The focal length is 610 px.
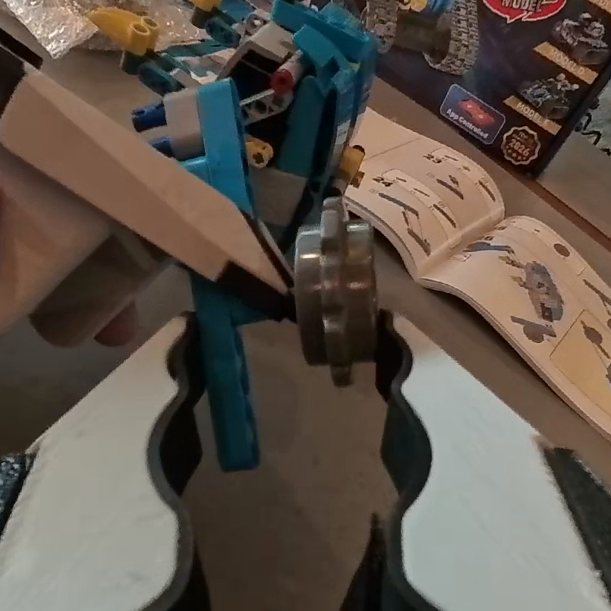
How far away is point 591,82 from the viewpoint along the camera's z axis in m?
0.47

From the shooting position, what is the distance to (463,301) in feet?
1.21

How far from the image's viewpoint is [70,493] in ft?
0.27

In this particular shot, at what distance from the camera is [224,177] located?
141 millimetres

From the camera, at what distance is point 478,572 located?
0.07m

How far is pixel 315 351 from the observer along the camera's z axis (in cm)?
12.4
